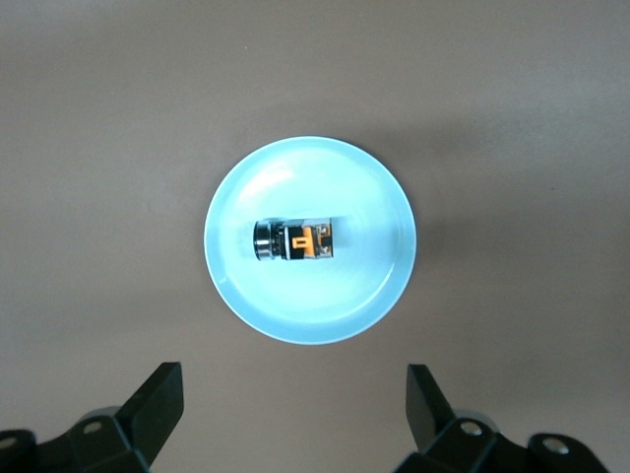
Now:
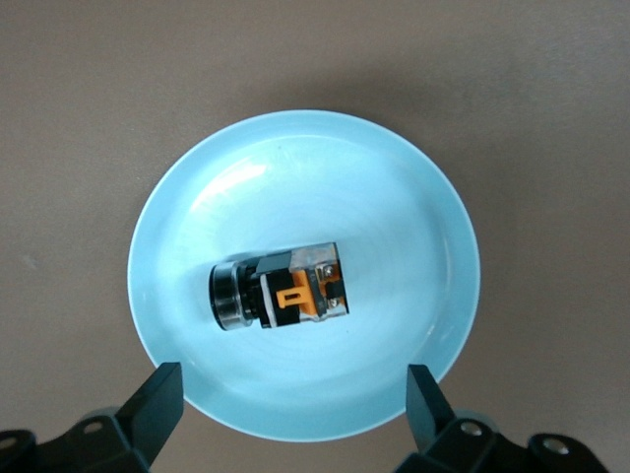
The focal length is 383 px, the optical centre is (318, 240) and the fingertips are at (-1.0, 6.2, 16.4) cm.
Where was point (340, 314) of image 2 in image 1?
[327, 257]
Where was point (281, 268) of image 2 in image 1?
[297, 225]
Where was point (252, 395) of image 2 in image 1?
[269, 307]
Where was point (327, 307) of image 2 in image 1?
[320, 252]
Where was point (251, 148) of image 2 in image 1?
[288, 155]
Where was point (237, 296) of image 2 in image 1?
[269, 239]
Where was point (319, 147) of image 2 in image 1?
[328, 159]
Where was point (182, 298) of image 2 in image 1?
[234, 240]
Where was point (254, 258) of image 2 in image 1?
[281, 221]
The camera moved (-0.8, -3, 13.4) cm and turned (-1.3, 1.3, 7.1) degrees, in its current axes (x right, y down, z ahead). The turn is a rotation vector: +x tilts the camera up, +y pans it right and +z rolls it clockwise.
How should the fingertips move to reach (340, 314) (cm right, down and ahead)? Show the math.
In image 1: (327, 257)
Lens distortion: small
Corrected for the turn = (327, 257) rotated by (1.3, -1.3, -7.1) degrees = (320, 248)
Disparity in y = 248 - 314 = -66 px
Pixels from centre = 248 - 240 = 8 px
Depth = (focal length * move down - pixels from centre * move ahead) / disparity = (383 * (-3) - 8 * 13.4) / (-66) = (-1149 - 107.2) / (-66) = -1256.2 / (-66) = 19.0 cm
Right of the camera = (x - centre x) * depth / focal length = (340 - 318) * 19.0 / 383 = 1.1 cm
Down from the camera = (y - centre y) * depth / focal length = (314 - 240) * 19.0 / 383 = 3.7 cm
From the fingertips = (right, down, depth) - fingertips = (1.1, 3.7, 19.0) - (-1.0, 6.2, 16.4) = (2.1, -2.5, 2.6) cm
Between the fingers? no
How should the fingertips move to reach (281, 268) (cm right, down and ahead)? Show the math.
In image 1: (297, 225)
Lens distortion: small
Corrected for the turn = (297, 225) rotated by (1.3, -1.3, -7.1) degrees = (286, 220)
Disparity in y = 220 - 268 = -48 px
Pixels from centre = 220 - 240 = -20 px
Depth = (focal length * move down - pixels from centre * move ahead) / disparity = (383 * (-3) - (-20) * 13.4) / (-48) = (-1149 - (-268)) / (-48) = -881 / (-48) = 18.4 cm
Right of the camera = (x - centre x) * depth / focal length = (281 - 318) * 18.4 / 383 = -1.8 cm
Down from the camera = (y - centre y) * depth / focal length = (268 - 240) * 18.4 / 383 = 1.3 cm
From the fingertips = (right, down, depth) - fingertips = (-1.8, 1.3, 18.4) - (-1.0, 6.2, 16.4) = (-0.8, -4.9, 2.0) cm
Between the fingers? no
